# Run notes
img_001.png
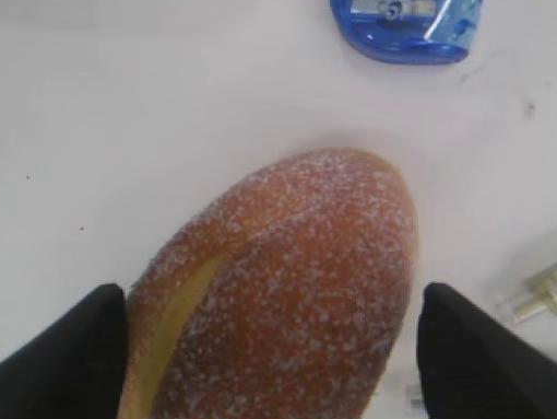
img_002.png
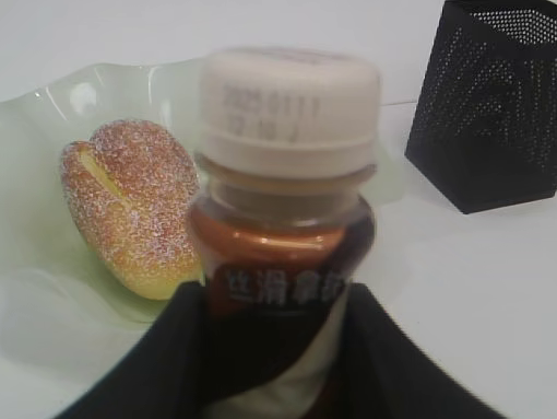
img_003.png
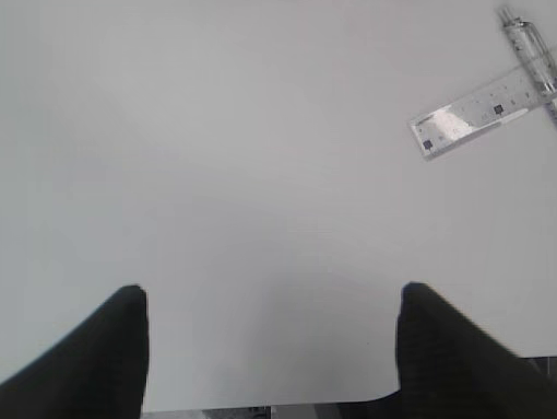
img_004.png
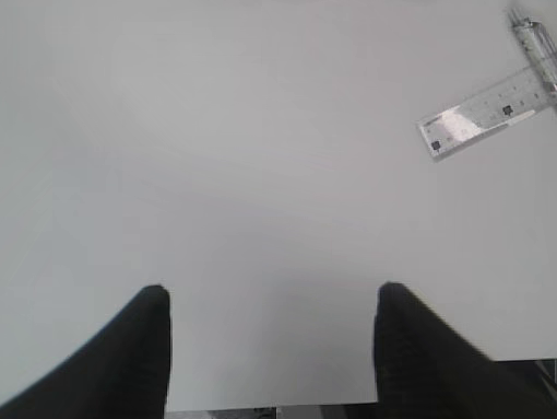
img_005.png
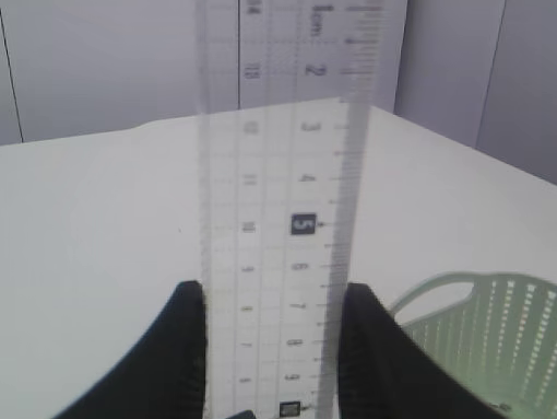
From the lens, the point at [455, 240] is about fifty-six centimetres away.
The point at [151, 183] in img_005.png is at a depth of sixty-six centimetres.
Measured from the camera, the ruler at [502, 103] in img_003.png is thirty-five centimetres away.
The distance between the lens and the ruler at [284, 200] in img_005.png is eleven centimetres.
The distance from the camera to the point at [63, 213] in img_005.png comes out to fifty-eight centimetres.
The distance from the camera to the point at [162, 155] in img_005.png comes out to seventy-four centimetres.
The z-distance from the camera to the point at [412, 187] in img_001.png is sixteen centimetres.
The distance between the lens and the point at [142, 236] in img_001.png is eighteen centimetres.
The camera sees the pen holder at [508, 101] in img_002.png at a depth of twenty-nine centimetres.
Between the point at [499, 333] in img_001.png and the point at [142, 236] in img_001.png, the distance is twelve centimetres.
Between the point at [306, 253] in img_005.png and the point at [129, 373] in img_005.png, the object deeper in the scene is the point at [306, 253] in img_005.png.
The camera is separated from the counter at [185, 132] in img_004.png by thirty-five centimetres.
